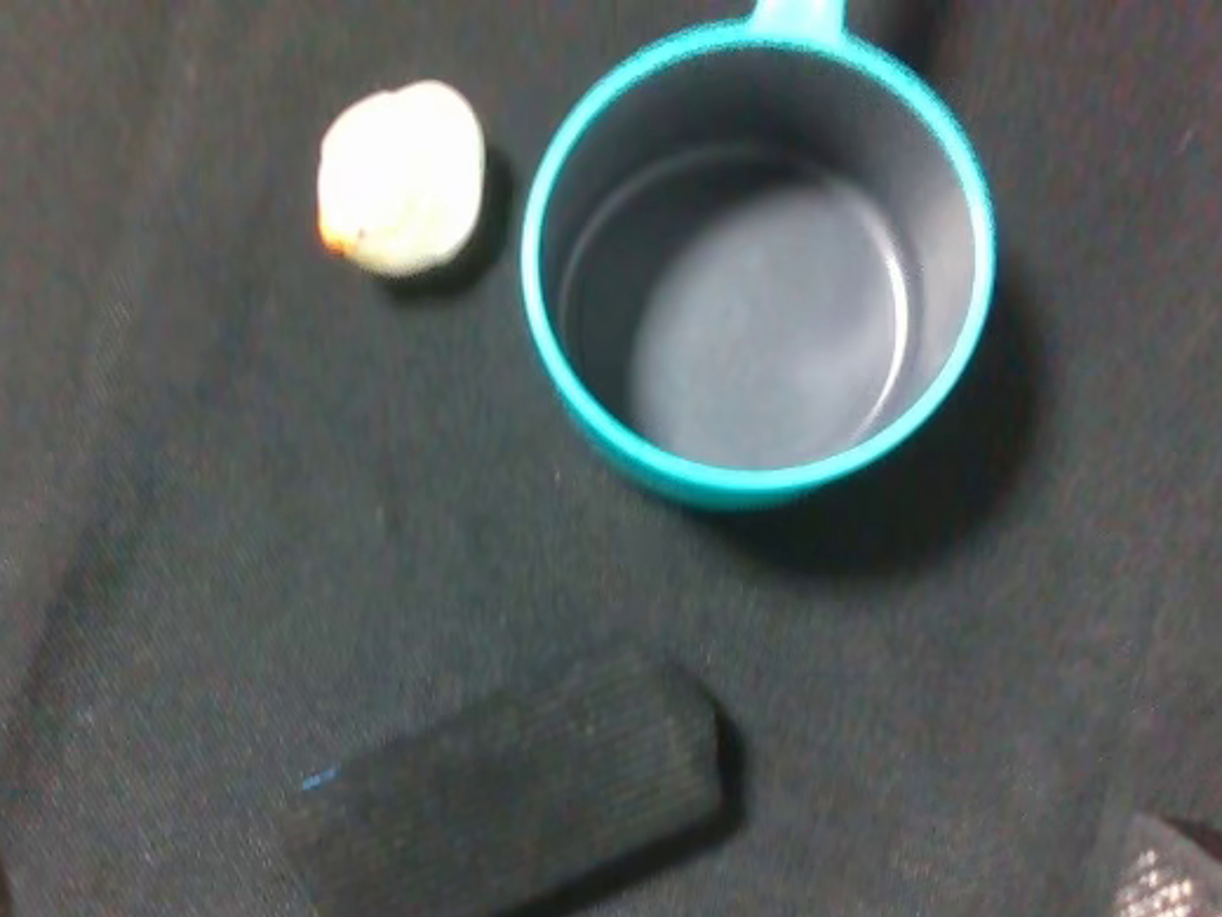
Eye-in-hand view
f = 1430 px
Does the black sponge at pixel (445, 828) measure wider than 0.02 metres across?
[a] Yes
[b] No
a
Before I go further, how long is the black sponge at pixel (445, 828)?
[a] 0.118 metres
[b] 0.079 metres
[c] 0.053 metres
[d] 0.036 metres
a
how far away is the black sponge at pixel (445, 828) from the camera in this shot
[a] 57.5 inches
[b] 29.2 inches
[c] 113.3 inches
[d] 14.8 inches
d
